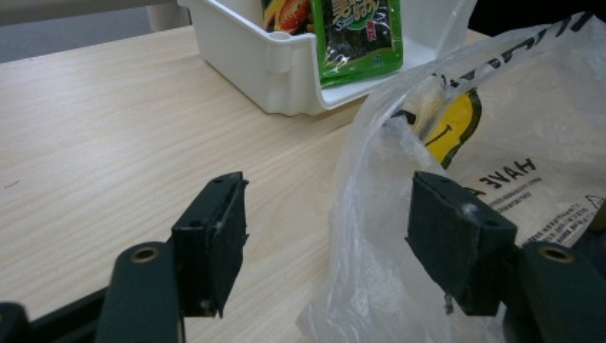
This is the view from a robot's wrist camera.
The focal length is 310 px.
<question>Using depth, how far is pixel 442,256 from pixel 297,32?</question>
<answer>~30.8 cm.</answer>
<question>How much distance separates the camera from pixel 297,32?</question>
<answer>~33.3 cm.</answer>
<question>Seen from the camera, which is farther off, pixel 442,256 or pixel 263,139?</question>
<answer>Pixel 263,139.</answer>
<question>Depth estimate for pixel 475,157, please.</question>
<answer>~25.4 cm.</answer>
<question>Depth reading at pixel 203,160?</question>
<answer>~24.5 cm.</answer>
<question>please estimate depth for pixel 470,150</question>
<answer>~25.1 cm.</answer>
